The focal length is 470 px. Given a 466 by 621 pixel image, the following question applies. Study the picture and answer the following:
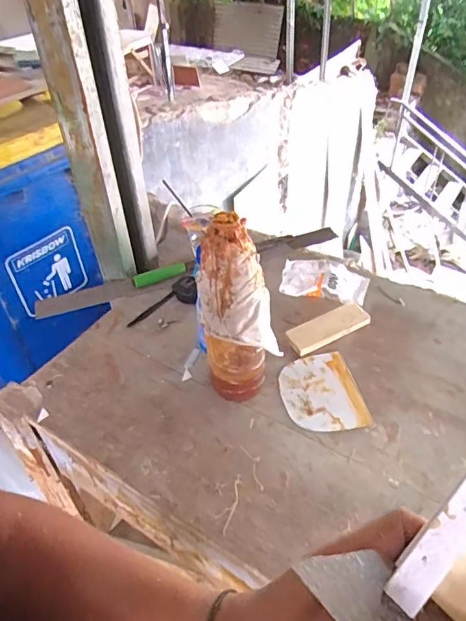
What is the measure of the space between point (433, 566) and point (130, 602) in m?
0.171

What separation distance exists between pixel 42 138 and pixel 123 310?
0.473 metres

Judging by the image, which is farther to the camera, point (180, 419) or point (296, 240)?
point (296, 240)

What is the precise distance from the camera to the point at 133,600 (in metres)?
0.269

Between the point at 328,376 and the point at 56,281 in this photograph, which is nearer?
the point at 328,376

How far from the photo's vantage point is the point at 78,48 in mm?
700

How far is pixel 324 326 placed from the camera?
831mm

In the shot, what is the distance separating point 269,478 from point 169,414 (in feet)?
0.609

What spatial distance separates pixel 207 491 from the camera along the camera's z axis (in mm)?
630

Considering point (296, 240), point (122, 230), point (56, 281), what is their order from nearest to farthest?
point (122, 230), point (296, 240), point (56, 281)

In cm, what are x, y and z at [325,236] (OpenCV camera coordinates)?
(21.1, -16.9, 106.3)

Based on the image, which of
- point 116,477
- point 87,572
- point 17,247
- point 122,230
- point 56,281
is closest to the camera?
point 87,572

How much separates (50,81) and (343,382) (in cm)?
68.9

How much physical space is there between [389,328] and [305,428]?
0.272 metres

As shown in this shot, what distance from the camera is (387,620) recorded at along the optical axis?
199 millimetres

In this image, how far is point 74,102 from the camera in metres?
0.755

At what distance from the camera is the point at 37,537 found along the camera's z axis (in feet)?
1.002

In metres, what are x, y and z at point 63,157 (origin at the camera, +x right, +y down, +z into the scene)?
(-0.404, -0.365, 1.115)

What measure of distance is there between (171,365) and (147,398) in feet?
0.271

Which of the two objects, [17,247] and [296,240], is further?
[17,247]

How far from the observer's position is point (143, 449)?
690 millimetres

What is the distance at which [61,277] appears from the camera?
130.5cm

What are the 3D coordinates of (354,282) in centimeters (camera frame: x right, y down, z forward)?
(23.5, -5.4, 89.9)
